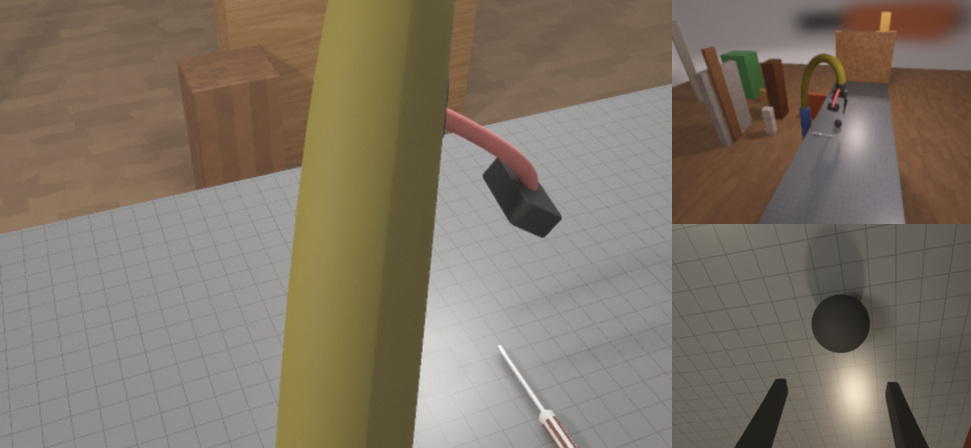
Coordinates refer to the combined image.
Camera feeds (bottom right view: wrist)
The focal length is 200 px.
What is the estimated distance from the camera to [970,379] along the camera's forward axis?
25.7 cm

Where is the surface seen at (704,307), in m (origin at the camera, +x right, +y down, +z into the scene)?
(-0.125, -0.031, 0.221)

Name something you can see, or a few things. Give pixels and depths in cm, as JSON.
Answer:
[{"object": "ball", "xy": [840, 323], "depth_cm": 16.2}]

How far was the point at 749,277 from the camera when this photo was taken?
200 millimetres

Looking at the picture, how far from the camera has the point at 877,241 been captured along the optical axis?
17.4 cm

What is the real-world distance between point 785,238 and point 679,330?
164mm

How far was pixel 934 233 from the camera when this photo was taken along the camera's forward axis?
6.57 inches

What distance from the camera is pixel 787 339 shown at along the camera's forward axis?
238 mm

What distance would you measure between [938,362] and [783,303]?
0.671 feet

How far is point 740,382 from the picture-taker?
0.282m

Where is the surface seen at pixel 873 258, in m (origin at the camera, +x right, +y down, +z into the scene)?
(0.048, -0.072, 0.182)

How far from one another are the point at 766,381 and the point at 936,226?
0.858 ft

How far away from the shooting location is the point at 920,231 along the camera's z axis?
0.167 m

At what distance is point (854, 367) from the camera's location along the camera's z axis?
0.255m

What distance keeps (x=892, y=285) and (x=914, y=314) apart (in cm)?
4.3
